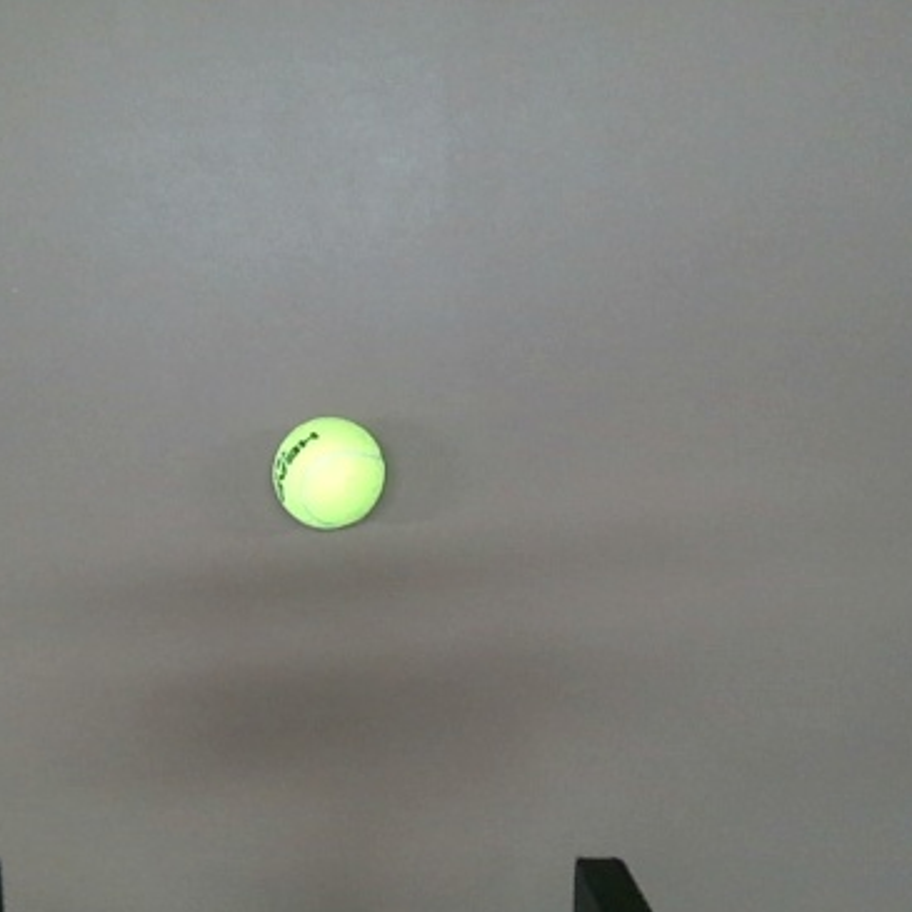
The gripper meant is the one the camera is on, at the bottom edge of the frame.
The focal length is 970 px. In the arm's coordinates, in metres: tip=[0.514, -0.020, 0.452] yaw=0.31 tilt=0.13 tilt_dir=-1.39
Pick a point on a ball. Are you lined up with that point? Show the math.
Ball: pixel (331, 460)
Spot straight below the gripper: (345, 466)
Gap right in the picture ≈ -0.009 m
Gap up in the picture ≈ 0.003 m
Picture right, in the arm's axes = (cos(yaw), sin(yaw)) = (cos(0.31), sin(0.31)) = (0.952, 0.305)
Picture up, in the arm's axes = (-sin(yaw), cos(yaw)) = (-0.305, 0.952)
Move = gap right · picture right + gap up · picture up = -0.009 · (0.952, 0.305) + 0.003 · (-0.305, 0.952) = (-0.009, 0.000) m
Goal = tip + move = (0.514, -0.020) + (-0.009, 0.000) = (0.505, -0.020) m
Distance to move = √((-0.009)² + 0.000²) = 0.009 m
Lined up (within 0.02 m)? 0.009 < 0.02, so yes
